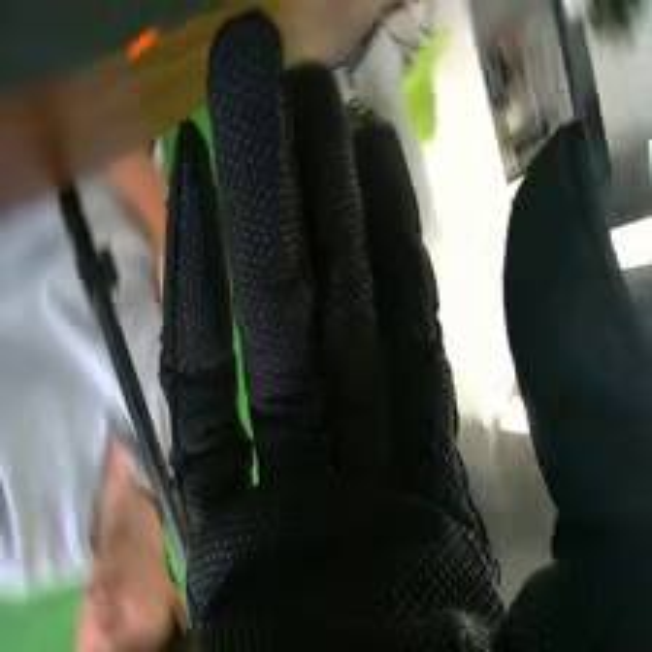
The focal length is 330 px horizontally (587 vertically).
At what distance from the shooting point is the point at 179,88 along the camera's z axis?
1.204ft

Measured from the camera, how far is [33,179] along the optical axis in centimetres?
31.6

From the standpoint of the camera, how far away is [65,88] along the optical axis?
263mm

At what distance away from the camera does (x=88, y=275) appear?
1.226 ft

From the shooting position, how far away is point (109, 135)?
34.1cm

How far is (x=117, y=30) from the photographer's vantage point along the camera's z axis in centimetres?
26.0

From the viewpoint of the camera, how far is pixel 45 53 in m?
0.232

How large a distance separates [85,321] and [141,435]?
249mm

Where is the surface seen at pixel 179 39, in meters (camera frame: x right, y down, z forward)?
(-0.144, -0.154, 0.313)

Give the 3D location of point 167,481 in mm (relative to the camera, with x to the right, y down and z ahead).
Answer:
(-197, 109, 399)

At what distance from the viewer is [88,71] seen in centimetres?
26.6

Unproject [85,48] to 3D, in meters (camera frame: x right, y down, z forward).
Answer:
(-0.187, -0.119, 0.251)

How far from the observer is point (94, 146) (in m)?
0.338
